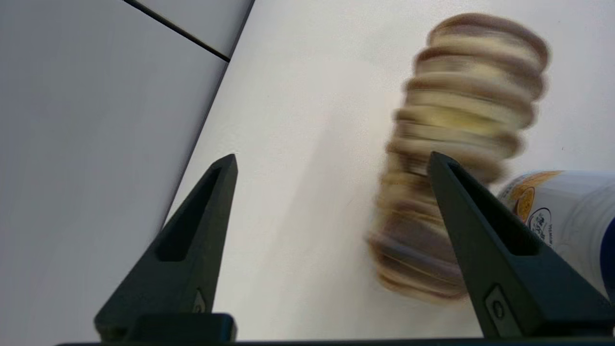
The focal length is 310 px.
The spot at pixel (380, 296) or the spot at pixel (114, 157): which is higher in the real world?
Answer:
The spot at pixel (114, 157).
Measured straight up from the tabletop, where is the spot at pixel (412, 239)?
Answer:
5.1 cm.
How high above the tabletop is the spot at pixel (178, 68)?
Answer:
4.5 cm.
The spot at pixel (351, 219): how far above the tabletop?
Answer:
0.0 cm.
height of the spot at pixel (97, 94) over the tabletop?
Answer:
9.1 cm.
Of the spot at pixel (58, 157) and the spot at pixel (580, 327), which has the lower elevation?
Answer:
The spot at pixel (58, 157).
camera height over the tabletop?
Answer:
20.8 cm.
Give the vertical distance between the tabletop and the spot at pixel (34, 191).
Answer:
10.6 cm.
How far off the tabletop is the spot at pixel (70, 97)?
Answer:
10.3 cm.
